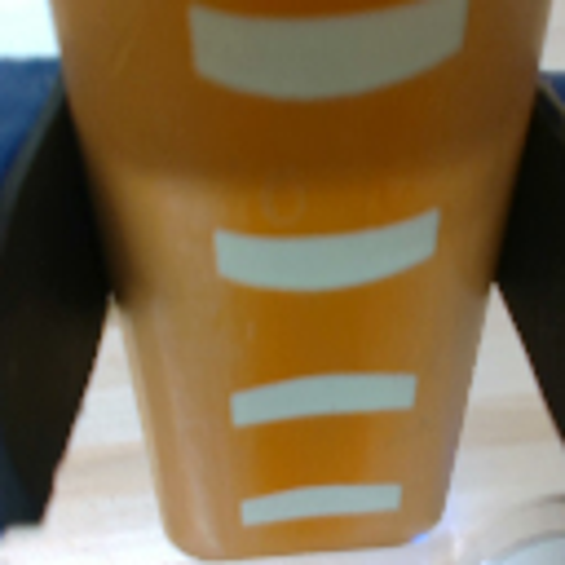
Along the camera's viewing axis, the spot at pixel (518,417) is 33.2cm out.
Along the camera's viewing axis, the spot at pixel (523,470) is 34.9cm out.
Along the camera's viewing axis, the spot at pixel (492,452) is 34.4cm out.
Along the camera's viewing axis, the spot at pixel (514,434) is 33.8cm out.
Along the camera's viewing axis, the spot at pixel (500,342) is 31.5cm out.
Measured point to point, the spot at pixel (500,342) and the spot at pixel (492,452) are 6.1cm apart.
